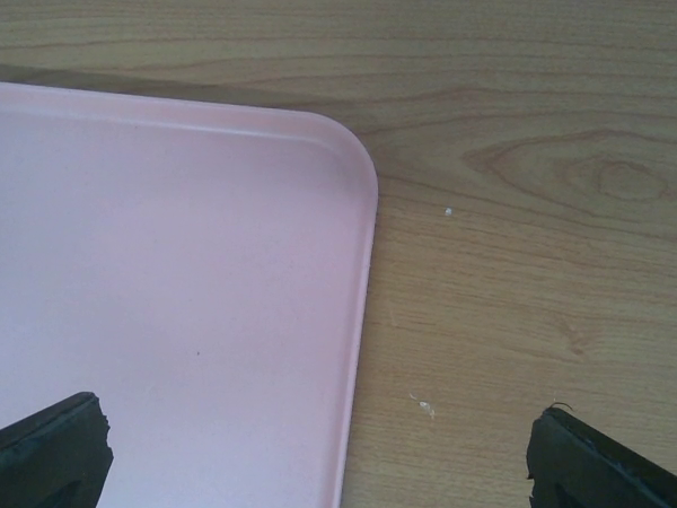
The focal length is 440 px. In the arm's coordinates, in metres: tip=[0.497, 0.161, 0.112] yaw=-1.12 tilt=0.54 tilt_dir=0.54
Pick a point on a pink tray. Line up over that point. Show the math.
Pink tray: at (164, 254)
Going straight down, the gripper lands at: (335, 369)
Error right in the picture: about -0.077 m
Error up in the picture: about 0.050 m
Picture right, in the arm's axes = (cos(yaw), sin(yaw)) = (cos(-1.12), sin(-1.12)) = (0.436, -0.900)
Picture up, in the arm's axes = (-sin(yaw), cos(yaw)) = (0.900, 0.436)
Move = error right * picture right + error up * picture up = -0.077 * (0.436, -0.900) + 0.050 * (0.900, 0.436) = (0.011, 0.091) m
Target = tip + move = (0.497, 0.161) + (0.011, 0.091) = (0.508, 0.252) m
Length of the move = sqrt(0.011^2 + 0.091^2) = 0.092 m
Already lined up (within 0.02 m)? 0.092 >= 0.02, so no
